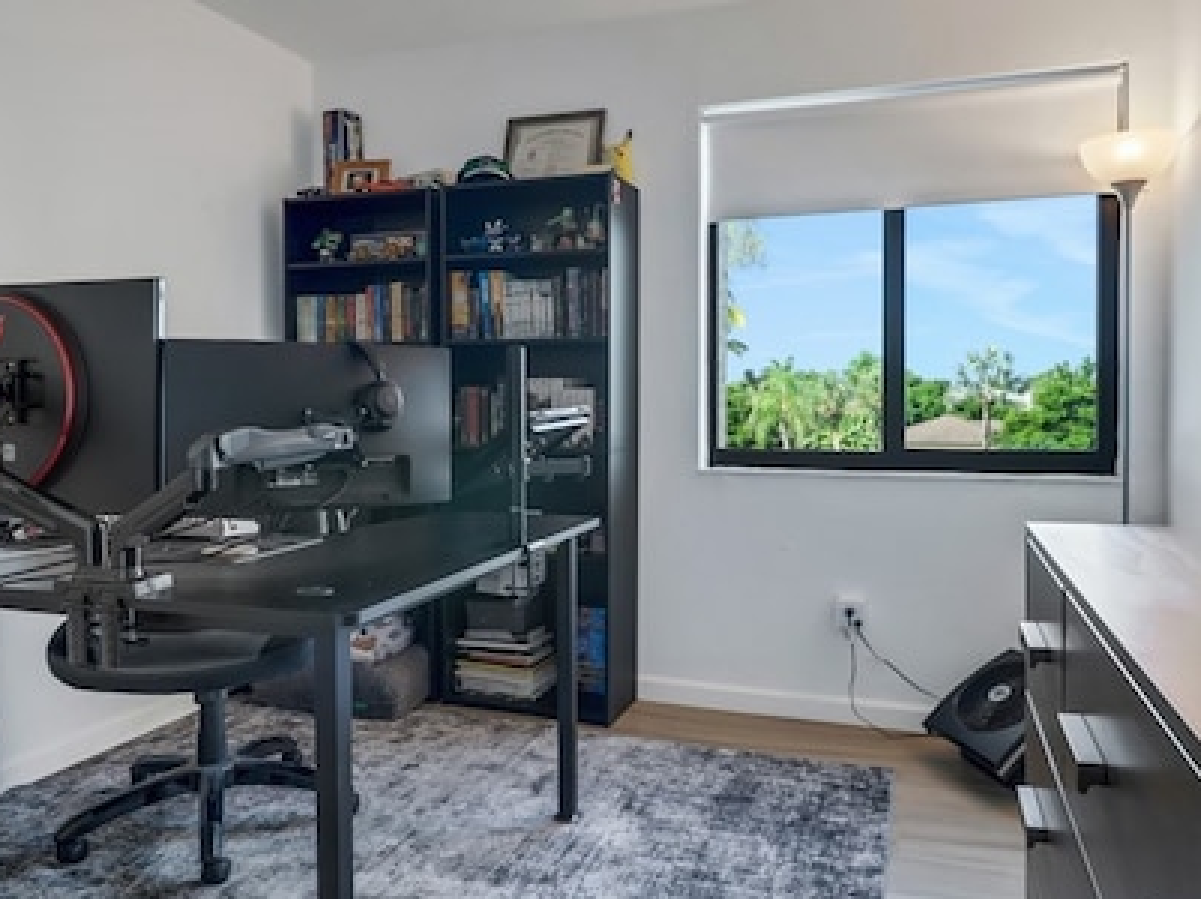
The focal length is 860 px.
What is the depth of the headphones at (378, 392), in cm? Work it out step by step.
Edges: (369, 344), (376, 431)
Actual size ≈ 17.4 cm
Size in pixels = sqrt((376 - 369)^2 + (431 - 344)^2) = 87 px
Depth = focal length * actual size / size in pixels = 860 * 17.4 / 87 = 172.0 cm
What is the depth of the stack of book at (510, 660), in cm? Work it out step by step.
Edges: (452, 665), (555, 665)
Actual size ≈ 37.7 cm
Size in pixels = 555 - 452 = 103 px
Depth = focal length * actual size / size in pixels = 860 * 37.7 / 103 = 314.8 cm
